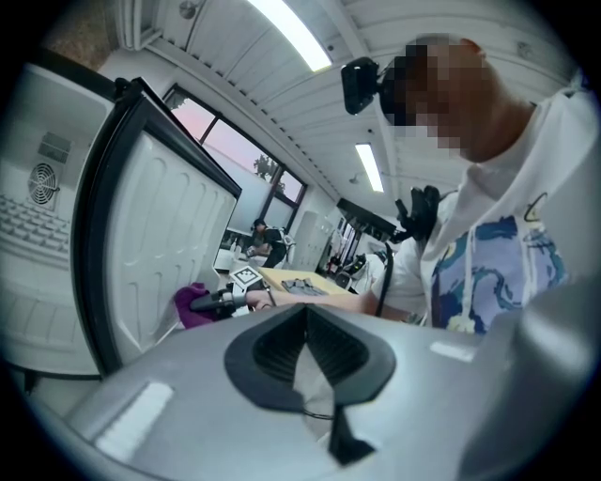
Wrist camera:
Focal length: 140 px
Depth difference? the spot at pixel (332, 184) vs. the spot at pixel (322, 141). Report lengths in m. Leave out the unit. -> 1.36
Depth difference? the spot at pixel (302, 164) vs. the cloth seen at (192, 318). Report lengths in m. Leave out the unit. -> 2.34
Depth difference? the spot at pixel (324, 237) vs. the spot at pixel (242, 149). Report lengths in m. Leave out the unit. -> 1.26
